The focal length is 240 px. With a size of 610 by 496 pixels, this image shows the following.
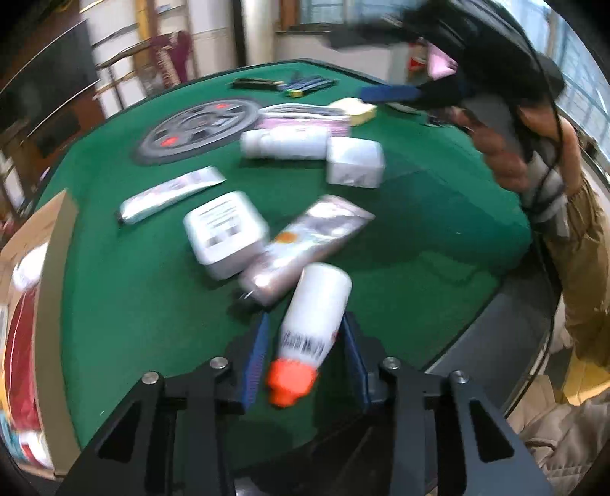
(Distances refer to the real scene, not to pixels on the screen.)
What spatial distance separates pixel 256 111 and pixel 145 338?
0.322m

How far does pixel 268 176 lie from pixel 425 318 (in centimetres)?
16.9

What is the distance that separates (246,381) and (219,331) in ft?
0.193

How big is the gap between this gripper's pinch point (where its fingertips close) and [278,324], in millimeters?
15

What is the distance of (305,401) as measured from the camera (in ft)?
0.334

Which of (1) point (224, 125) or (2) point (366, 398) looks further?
(1) point (224, 125)

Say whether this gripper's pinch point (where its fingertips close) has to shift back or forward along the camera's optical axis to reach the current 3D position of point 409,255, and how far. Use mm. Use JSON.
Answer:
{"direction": "forward", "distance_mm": 23}

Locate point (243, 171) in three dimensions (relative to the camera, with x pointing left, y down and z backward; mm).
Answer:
(57, -81, -206)

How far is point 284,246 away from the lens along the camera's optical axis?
5.24 inches

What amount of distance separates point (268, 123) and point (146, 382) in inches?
9.27

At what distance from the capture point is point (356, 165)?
17.4 cm

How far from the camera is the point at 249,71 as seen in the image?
51.4 cm

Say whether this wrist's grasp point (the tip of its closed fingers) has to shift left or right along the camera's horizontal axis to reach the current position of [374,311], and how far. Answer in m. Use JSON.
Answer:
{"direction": "right", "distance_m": 0.042}

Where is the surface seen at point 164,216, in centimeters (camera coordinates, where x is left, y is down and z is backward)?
(12.0, -3.5, -17.4)

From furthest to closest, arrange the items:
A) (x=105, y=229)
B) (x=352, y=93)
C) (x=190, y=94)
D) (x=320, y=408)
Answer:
(x=190, y=94) > (x=352, y=93) > (x=105, y=229) > (x=320, y=408)

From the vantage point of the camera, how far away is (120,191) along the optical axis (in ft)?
0.663

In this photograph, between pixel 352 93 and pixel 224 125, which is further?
pixel 352 93

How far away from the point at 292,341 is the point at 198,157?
0.739ft

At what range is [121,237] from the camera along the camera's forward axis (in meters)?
0.162

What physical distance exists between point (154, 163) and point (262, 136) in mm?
149

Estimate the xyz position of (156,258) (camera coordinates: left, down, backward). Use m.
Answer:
(0.110, 0.001, -0.150)

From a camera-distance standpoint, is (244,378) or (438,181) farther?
(438,181)

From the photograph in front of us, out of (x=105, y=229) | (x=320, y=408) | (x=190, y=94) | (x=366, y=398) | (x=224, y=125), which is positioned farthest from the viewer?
(x=190, y=94)

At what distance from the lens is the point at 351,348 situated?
3.57 inches

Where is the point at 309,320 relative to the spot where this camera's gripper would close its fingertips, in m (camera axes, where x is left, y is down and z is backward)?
(-0.002, -0.006, 0.027)

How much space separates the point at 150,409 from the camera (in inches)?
1.90

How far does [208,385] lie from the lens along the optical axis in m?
0.063
